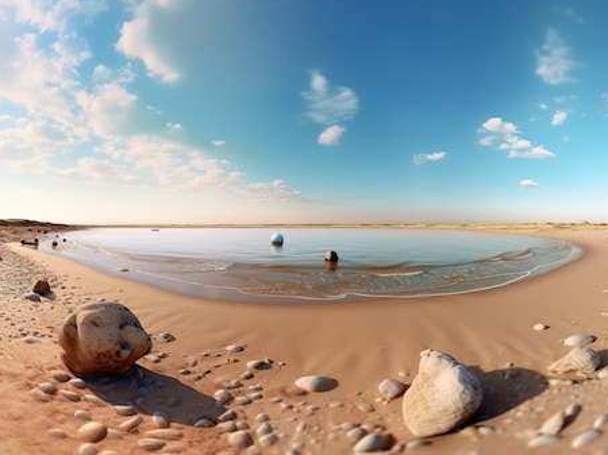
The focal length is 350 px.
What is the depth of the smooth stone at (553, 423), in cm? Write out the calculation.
Opposite edges: (563, 410), (540, 434)
True size ≈ 30.7 cm
Size in pixels = √((563 − 540)² + (434 − 410)²) = 33 px
Depth = focal length × true size / size in pixels = 350 × 30.7 / 33 = 325.6 cm
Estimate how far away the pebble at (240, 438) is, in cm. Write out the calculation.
Opposite edges: (227, 439), (253, 439)
True size ≈ 30.9 cm
Size in pixels = 253 − 227 = 26 px
Depth = focal length × true size / size in pixels = 350 × 30.9 / 26 = 416.0 cm
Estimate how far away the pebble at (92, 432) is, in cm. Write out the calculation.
Opposite edges: (77, 432), (107, 432)
True size ≈ 36.0 cm
Size in pixels = 107 − 77 = 30 px
Depth = focal length × true size / size in pixels = 350 × 36.0 / 30 = 420.0 cm
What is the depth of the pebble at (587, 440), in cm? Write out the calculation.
Opposite edges: (571, 447), (600, 430)
True size ≈ 27.2 cm
Size in pixels = √((600 − 571)² + (447 − 430)²) = 34 px
Depth = focal length × true size / size in pixels = 350 × 27.2 / 34 = 280.0 cm
